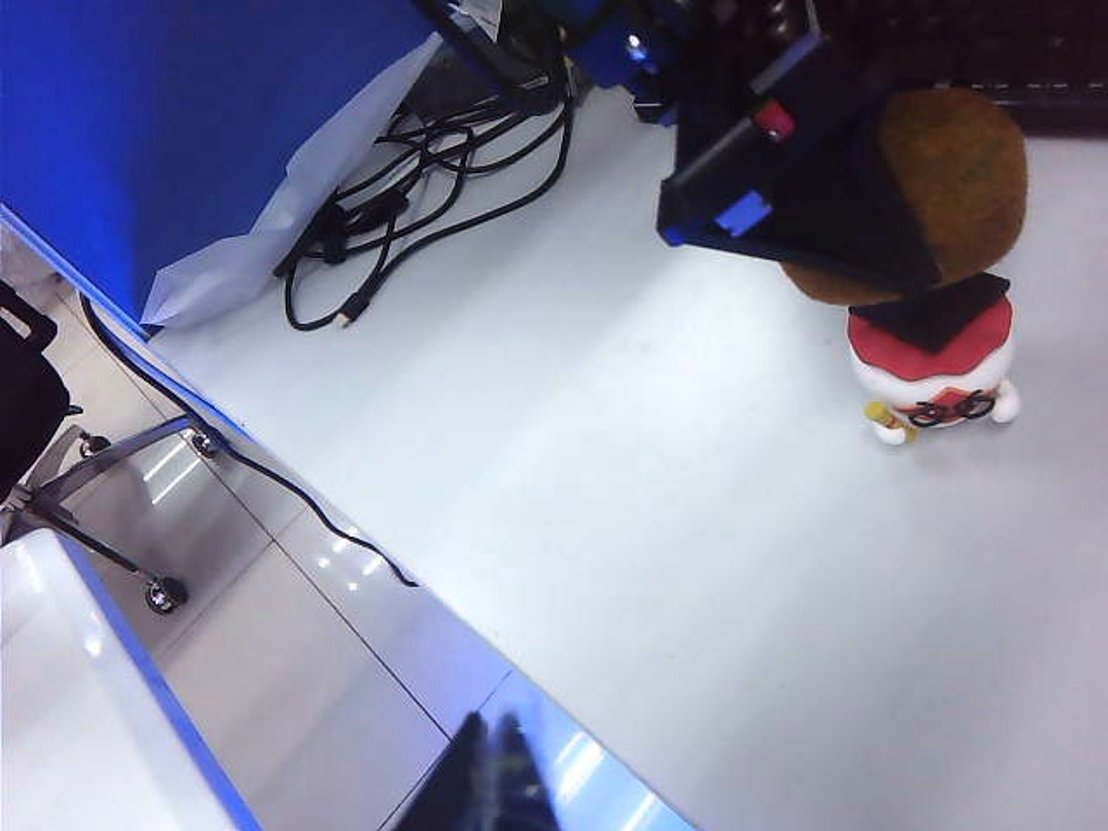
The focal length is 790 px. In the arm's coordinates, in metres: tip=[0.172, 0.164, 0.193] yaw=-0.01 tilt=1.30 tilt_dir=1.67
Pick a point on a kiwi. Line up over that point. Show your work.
Kiwi: at (961, 158)
Spot straight below the gripper: below the picture
Offset right in the picture ≈ 0.096 m
Offset up in the picture ≈ 0.150 m
Picture right, in the arm's axes = (cos(yaw), sin(yaw)) = (cos(-0.01), sin(-0.01)) = (1.000, -0.010)
Picture up, in the arm's axes = (-sin(yaw), cos(yaw)) = (0.010, 1.000)
Move = offset right × picture right + offset up × picture up = 0.096 × (1.000, -0.010) + 0.150 × (0.010, 1.000) = (0.098, 0.149) m
New position = tip + move = (0.172, 0.164) + (0.098, 0.149) = (0.270, 0.313) m
Distance to move = √(0.098² + 0.149²) = 0.178 m
Already lined up (within 0.02 m)? 0.178 ≥ 0.02, so no
